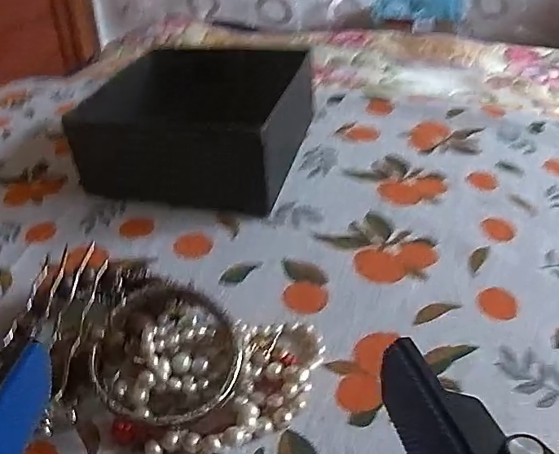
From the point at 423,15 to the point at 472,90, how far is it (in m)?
0.858

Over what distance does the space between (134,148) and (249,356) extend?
141mm

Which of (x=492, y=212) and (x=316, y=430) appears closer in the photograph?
(x=316, y=430)

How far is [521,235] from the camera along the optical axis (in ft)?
0.850

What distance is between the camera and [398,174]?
31.0cm

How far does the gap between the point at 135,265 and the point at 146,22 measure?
7.441 ft

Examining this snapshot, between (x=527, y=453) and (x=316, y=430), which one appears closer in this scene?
(x=527, y=453)

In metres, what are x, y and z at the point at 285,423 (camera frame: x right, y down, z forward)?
(0.004, 0.073, 0.178)

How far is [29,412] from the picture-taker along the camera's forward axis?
93 mm

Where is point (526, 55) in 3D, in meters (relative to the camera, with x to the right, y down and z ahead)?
(0.714, -0.474, 1.243)

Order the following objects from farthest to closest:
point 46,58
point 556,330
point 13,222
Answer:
1. point 46,58
2. point 13,222
3. point 556,330

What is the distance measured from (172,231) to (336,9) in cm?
198.9

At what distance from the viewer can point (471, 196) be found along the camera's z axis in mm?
291

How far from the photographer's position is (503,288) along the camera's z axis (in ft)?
0.755

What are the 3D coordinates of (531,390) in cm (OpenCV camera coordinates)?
(10.8, 6.8, 18.5)

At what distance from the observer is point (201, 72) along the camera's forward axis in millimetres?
363

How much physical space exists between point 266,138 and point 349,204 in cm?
6.7

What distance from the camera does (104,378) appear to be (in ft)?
0.607

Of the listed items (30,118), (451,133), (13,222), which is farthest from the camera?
(30,118)

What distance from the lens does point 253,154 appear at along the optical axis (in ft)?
0.839

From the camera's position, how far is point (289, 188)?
30.4 cm

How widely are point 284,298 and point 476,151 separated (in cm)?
18.7

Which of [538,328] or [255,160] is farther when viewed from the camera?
[255,160]
